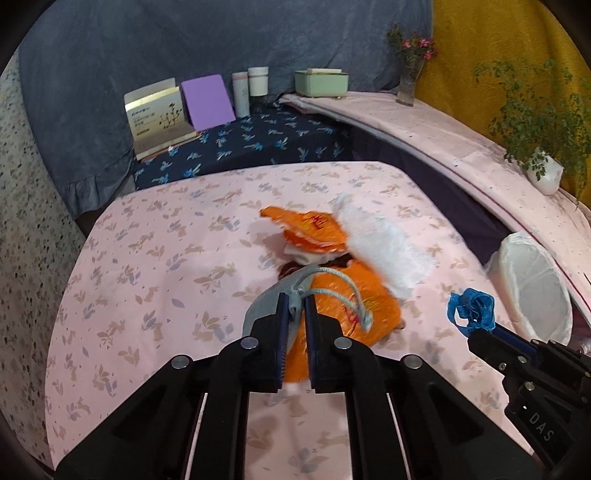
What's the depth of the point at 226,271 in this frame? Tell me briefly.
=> 0.26 metres from the camera.
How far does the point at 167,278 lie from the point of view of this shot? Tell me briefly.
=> Depth: 0.25 metres.
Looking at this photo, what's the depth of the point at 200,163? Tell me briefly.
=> 0.52 metres or so.
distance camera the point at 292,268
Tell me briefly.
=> 0.24 metres from the camera.
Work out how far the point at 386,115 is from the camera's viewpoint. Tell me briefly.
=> Estimated at 0.67 metres.
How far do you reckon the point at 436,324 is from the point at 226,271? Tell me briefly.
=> 0.26 metres or so.
